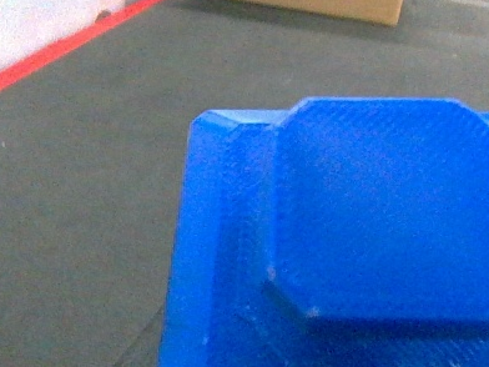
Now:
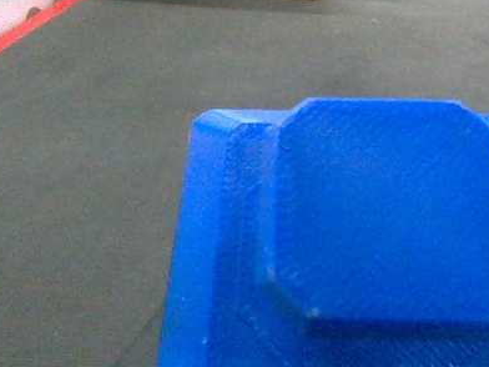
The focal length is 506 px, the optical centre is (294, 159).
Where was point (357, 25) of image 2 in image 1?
[433, 60]
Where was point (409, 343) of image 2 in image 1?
on the gripper
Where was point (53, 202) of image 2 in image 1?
[72, 241]
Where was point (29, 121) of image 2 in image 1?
[70, 139]
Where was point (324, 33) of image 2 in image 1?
[397, 66]
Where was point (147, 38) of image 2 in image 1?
[209, 54]
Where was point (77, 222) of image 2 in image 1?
[91, 271]
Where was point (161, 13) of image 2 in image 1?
[229, 27]
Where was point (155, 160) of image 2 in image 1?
hidden
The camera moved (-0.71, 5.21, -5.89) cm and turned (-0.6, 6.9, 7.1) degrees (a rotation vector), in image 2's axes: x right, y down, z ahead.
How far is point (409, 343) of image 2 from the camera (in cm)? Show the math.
Match in image 1: it moves with the camera, so can't triangulate
Depth by eye ≈ 6.3 cm
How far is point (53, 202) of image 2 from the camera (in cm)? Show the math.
Match in image 1: (72, 241)
Lens distortion: small
Without the rotation = (72, 241) rotated by (0.6, -6.9, -7.1) degrees = (8, 273)
Disparity in y = 273 - 202 = 71 px
Pixels from centre = 273 - 159 = 114 px
Depth = (focal length * move down - pixels from centre * move ahead) / disparity = (506 * 5.21 - 114 * (-5.89)) / 71 = (2636.26 - (-671.46)) / 71 = 3307.72 / 71 = 46.6 cm
